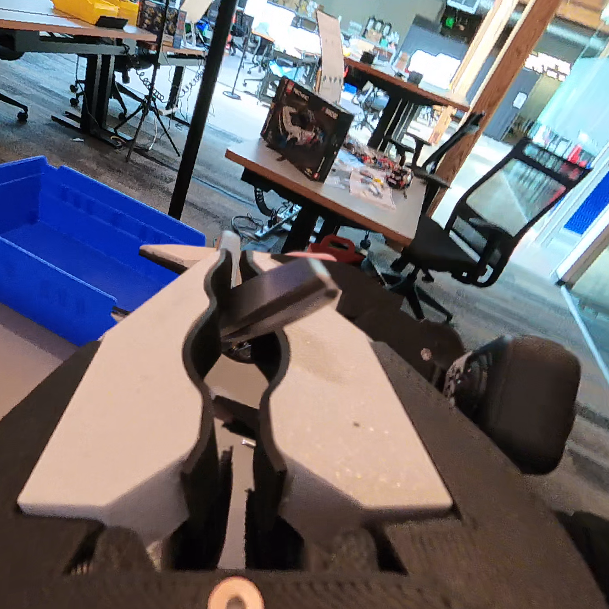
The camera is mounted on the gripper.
- the spot at x=386, y=458/the spot at x=523, y=140 closer to camera: the spot at x=386, y=458
- depth order the spot at x=397, y=462 vs the spot at x=429, y=266 - farther: the spot at x=429, y=266
- the spot at x=163, y=403 distance from lens: 8 cm
